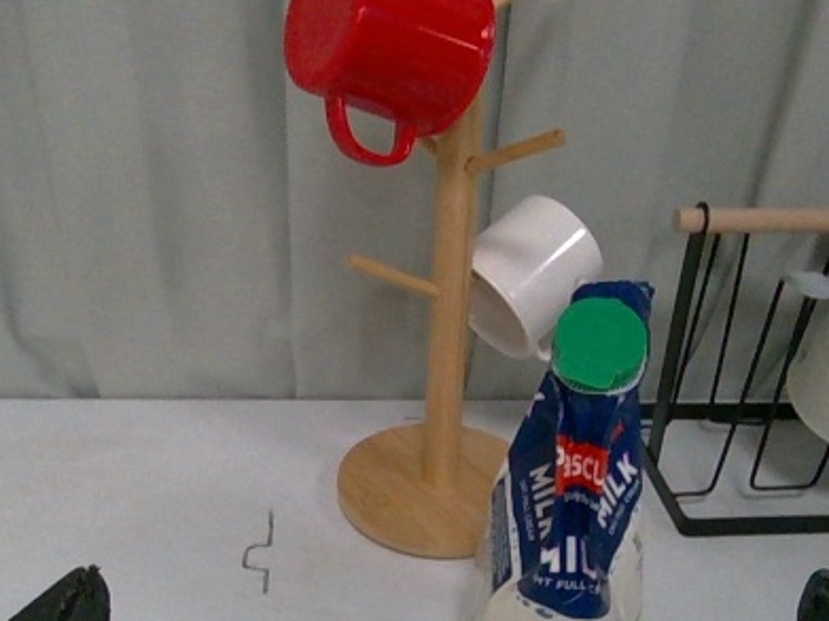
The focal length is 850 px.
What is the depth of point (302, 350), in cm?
58.7
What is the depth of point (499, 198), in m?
0.509
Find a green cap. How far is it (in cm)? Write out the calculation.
Location: (603, 333)
Edge pixels: (554, 344), (647, 344)
Apparent size = 647 − 554 = 93 px
Real size ≈ 3.0 cm
Distance = focal length × real size / apparent size = 850 × 3.0 / 93 = 27.4 cm
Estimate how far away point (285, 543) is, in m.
0.490
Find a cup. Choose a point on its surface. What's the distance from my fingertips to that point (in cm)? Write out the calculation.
Where the fingertips would meet: pixel (434, 577), depth ≈ 10.2 cm
Cup: pixel (391, 30), depth ≈ 34.5 cm
Forward = object depth − fingertip depth = 34.5 − 10.2 = 24.3 cm
Right of the fingertips ≈ 0.4 cm
Down from the fingertips ≈ -17.2 cm
Straight-line distance = √(forward² + right² + down²) = √(24.3² + 0.4² + (-17.2)²) = 29.8 cm
